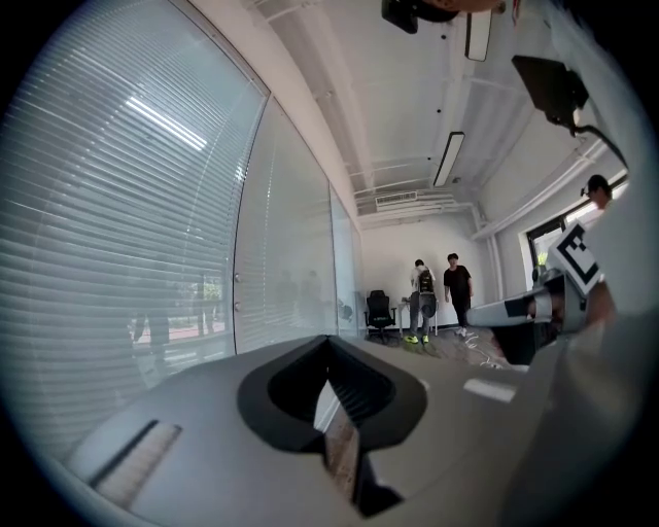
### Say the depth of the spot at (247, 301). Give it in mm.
452mm

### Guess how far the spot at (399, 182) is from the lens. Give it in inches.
96.2in

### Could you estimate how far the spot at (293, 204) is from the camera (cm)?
77.9cm

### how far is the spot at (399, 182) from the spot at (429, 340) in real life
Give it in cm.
273.2cm

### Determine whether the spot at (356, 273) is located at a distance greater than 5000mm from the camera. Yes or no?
no

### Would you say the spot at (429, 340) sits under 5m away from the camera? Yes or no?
yes

